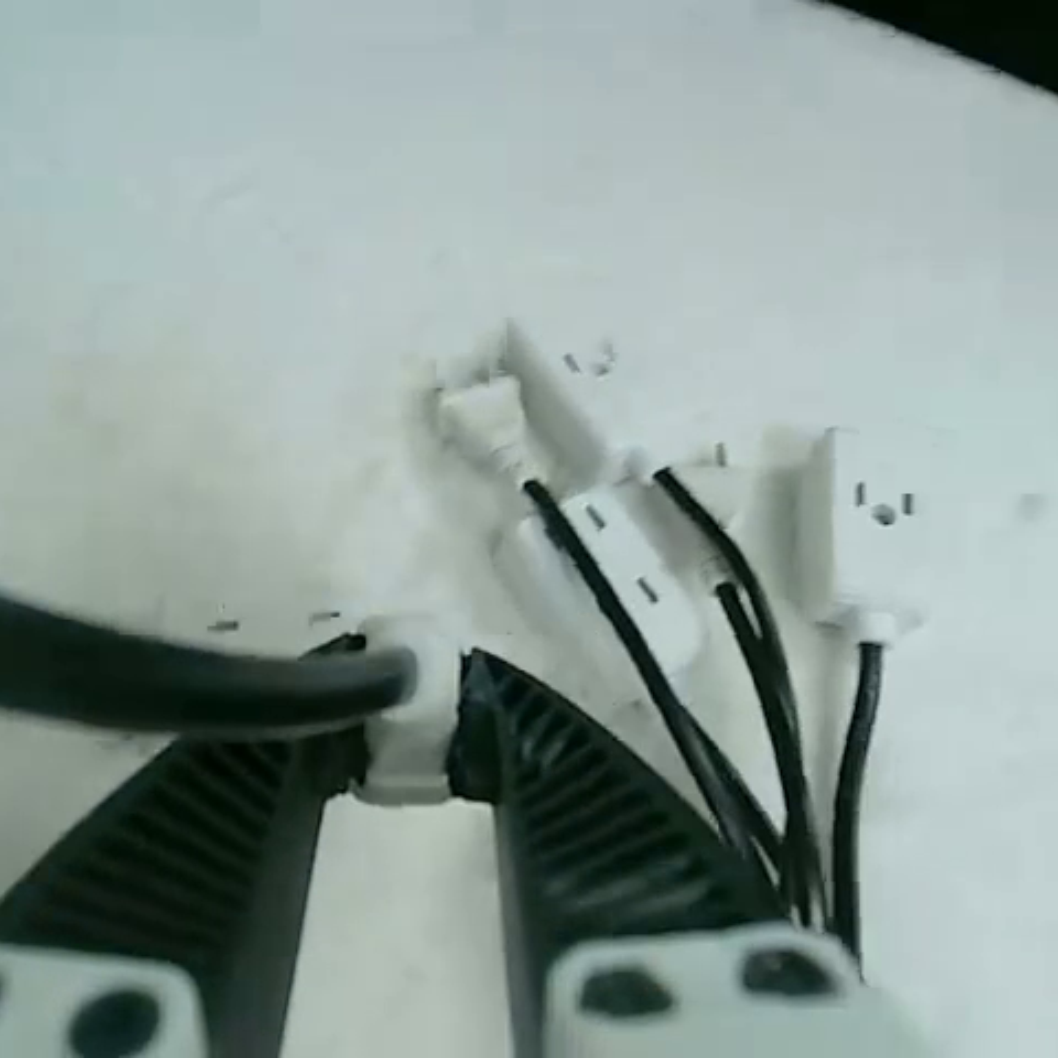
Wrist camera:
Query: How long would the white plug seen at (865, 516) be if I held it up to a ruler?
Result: It's 4.9cm long.
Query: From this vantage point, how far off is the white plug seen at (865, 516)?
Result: About 23.7cm.
